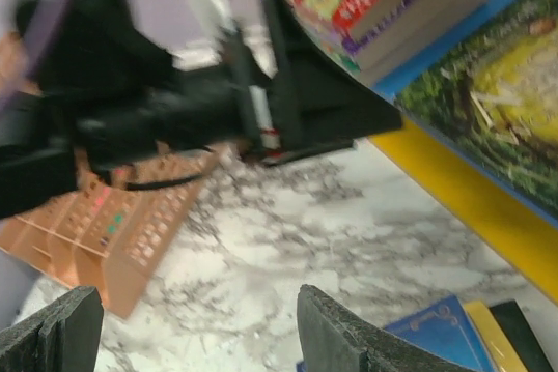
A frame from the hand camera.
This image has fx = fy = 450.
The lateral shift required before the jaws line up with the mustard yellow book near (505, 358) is 0.22 metres right.
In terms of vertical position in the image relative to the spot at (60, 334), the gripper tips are further up.
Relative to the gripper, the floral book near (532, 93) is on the right.
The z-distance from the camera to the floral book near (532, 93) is 0.32 metres.
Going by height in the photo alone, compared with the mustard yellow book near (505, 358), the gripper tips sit higher.
